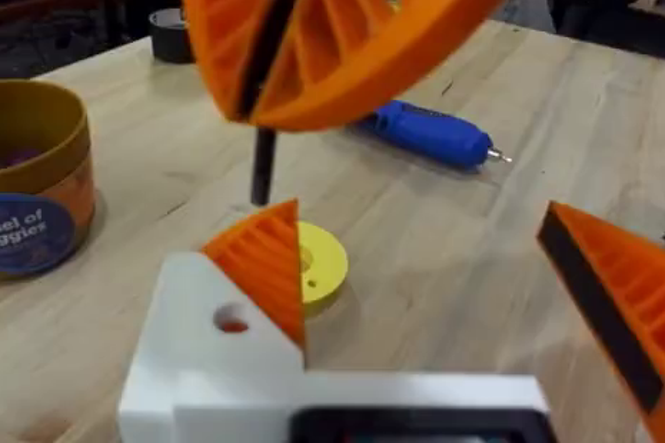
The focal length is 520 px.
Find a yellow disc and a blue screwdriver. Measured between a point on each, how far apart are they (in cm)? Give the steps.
Yellow disc: at (322, 252), depth ≈ 39.4 cm
Blue screwdriver: at (429, 133), depth ≈ 51.8 cm
Gap in the image plane ≈ 15.2 cm
Depth gap = 51.8 − 39.4 = 12.4 cm
Distance = √(gap in the image plane² + depth gap²) = √(15.2² + 12.4²) = 19.6 cm
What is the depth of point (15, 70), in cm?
306.2
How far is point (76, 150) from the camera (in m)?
0.36
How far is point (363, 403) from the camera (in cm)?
9.4
